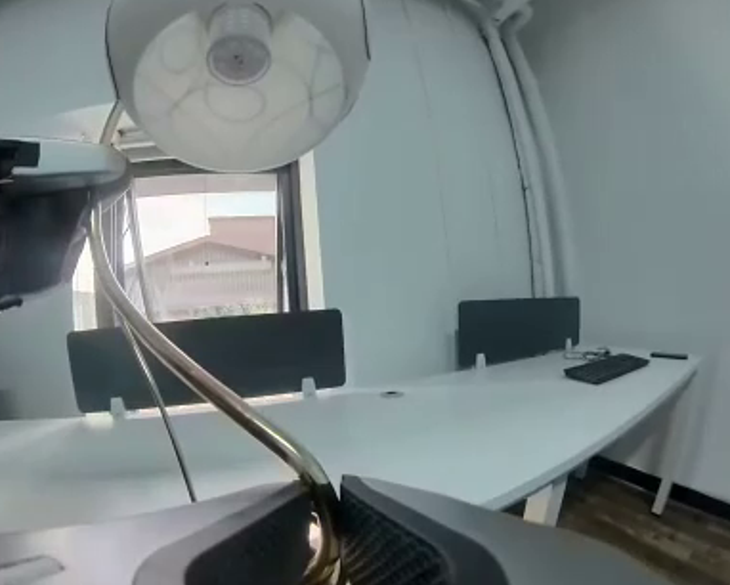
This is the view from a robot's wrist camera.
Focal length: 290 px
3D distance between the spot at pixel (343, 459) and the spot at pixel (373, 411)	233 millimeters.
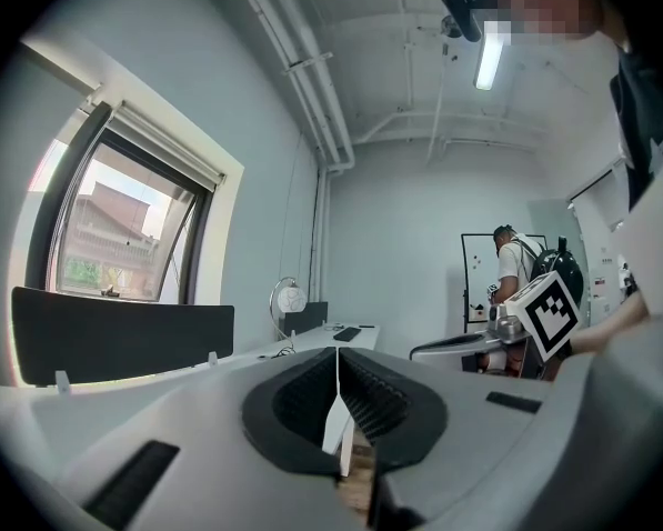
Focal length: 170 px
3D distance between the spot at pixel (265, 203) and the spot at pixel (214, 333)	840 millimeters.
